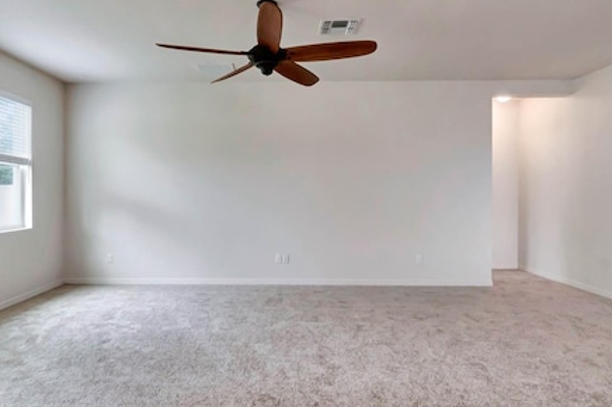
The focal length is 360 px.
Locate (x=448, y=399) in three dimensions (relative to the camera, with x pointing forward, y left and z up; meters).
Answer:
(2.25, -0.83, -1.15)

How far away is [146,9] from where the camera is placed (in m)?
2.63

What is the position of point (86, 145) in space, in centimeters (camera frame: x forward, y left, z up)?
(458, 297, 79)

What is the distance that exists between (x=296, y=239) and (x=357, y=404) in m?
2.76

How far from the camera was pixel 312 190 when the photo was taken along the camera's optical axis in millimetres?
4795

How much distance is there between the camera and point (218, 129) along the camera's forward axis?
15.4 ft

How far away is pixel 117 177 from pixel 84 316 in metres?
1.92

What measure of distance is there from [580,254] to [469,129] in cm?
206

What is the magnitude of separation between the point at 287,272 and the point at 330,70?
8.58ft

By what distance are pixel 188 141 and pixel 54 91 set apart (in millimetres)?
1811

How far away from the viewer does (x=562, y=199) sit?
5.07 metres

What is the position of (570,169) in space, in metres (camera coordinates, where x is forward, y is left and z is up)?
(4.92, -3.39, 0.46)

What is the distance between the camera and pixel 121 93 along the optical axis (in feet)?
15.0

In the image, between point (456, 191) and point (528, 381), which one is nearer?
point (528, 381)

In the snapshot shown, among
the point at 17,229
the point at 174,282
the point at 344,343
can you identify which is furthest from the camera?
the point at 174,282

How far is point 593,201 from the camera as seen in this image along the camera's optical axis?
4.63 metres

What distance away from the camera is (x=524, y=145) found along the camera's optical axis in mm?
5678

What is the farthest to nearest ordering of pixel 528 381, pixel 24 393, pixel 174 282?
pixel 174 282
pixel 528 381
pixel 24 393

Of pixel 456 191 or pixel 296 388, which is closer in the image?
pixel 296 388

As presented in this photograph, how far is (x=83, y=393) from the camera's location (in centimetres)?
215

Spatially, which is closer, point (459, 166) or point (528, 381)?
point (528, 381)

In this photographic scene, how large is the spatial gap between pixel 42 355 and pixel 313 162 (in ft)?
11.3

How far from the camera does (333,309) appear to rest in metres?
3.85
